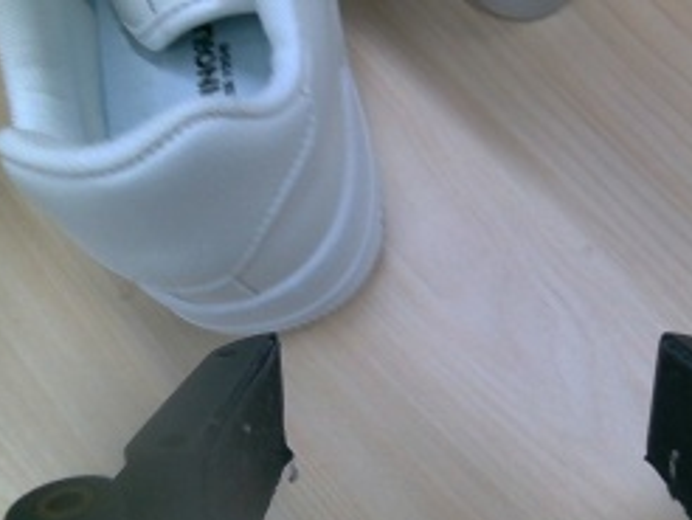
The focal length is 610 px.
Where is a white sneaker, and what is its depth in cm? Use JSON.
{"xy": [181, 147], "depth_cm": 12.7}
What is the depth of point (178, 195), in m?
0.135
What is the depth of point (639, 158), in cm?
21.6
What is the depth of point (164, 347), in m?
0.212
